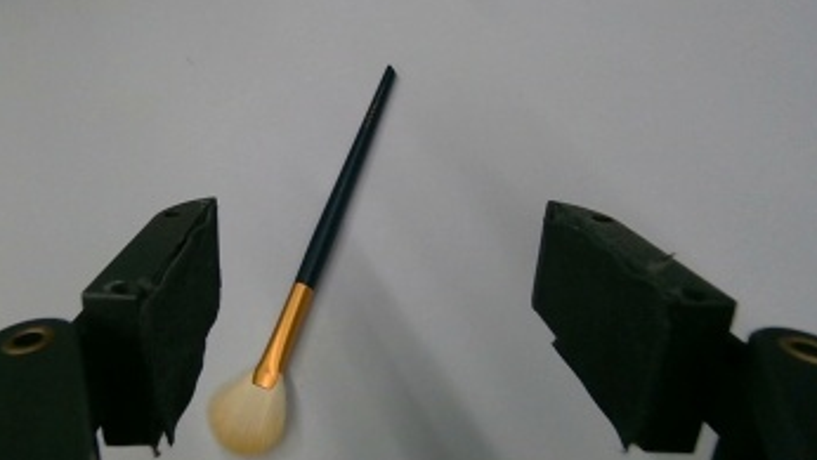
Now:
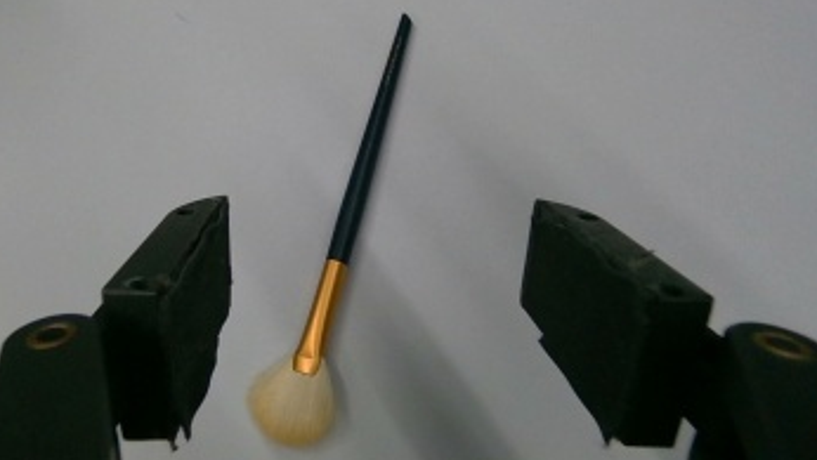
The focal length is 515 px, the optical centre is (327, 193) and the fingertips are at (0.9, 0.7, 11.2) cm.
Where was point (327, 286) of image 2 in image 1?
[291, 308]
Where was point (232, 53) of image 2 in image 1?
[232, 91]
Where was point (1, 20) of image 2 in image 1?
[36, 55]
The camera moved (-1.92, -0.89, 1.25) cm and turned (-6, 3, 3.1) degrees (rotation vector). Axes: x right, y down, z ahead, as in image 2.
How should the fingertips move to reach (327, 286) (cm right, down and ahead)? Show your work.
Same point in image 1: (291, 308)
Lens distortion: small
Corrected for the turn = (291, 308) rotated by (6, -3, -3.1) degrees = (269, 255)
Disparity in x = 269 - 327 = -58 px
Pixels from centre = 269 - 327 = -58 px
Depth = (focal length * move right - pixels from centre * move ahead) / disparity = (515 * (-1.92) - (-58) * 1.25) / (-58) = (-988.8 - (-72.5)) / (-58) = -916.3 / (-58) = 15.8 cm
Right of the camera = (x - centre x) * depth / focal length = (327 - 327) * 15.8 / 515 = 0.0 cm
Down from the camera = (y - centre y) * depth / focal length = (286 - 193) * 15.8 / 515 = 2.9 cm
From the fingertips = (right, down, depth) - fingertips = (0.0, 2.9, 15.8) - (0.9, 0.7, 11.2) = (-0.9, 2.2, 4.6) cm
Between the fingers? no
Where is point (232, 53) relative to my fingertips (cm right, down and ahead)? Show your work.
Same point in image 1: (232, 91)
Lens distortion: small
Corrected for the turn = (232, 91) rotated by (6, -3, -3.1) degrees = (194, 38)
Disparity in x = 194 - 232 = -38 px
Pixels from centre = 194 - 327 = -133 px
Depth = (focal length * move right - pixels from centre * move ahead) / disparity = (515 * (-1.92) - (-133) * 1.25) / (-38) = (-988.8 - (-166.25)) / (-38) = -822.55 / (-38) = 21.6 cm
Right of the camera = (x - centre x) * depth / focal length = (232 - 327) * 21.6 / 515 = -4.0 cm
Down from the camera = (y - centre y) * depth / focal length = (53 - 193) * 21.6 / 515 = -5.9 cm
From the fingertips = (right, down, depth) - fingertips = (-4.0, -5.9, 21.6) - (0.9, 0.7, 11.2) = (-4.9, -6.6, 10.4) cm
Between the fingers? no
